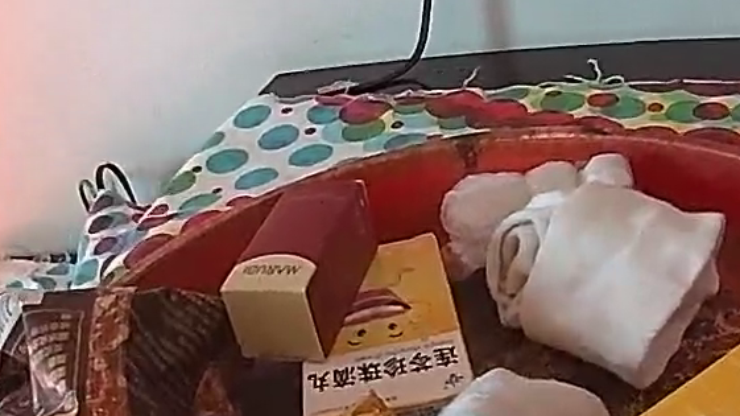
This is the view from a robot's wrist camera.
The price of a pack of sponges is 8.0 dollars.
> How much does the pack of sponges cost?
8.0 dollars
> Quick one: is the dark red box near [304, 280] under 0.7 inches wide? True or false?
False.
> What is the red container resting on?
A cloth-covered surface
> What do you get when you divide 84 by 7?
Dividing 84 by 7 gives 12.
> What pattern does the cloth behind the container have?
Multicolored dots
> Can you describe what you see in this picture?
A red round container holds a dark red and cream box, a yellow box with Chinese characters, and some white rolled or bunched-up items, on a colorful dotted cloth.
